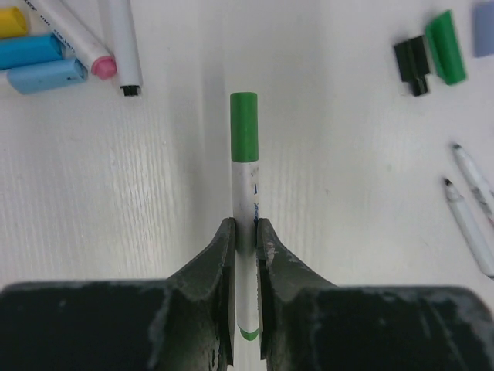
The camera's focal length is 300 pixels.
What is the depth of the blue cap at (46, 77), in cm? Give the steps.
Real size ≈ 1.1 cm
Edges: (44, 64), (49, 89)
Size in the image = sqrt((49 - 44)^2 + (89 - 64)^2) = 25 px
Distance = focal length * real size / size in the image = 300 * 1.1 / 25 = 13.2 cm
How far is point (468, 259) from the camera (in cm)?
21.4
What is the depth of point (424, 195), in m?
0.20
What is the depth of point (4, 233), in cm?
16.0
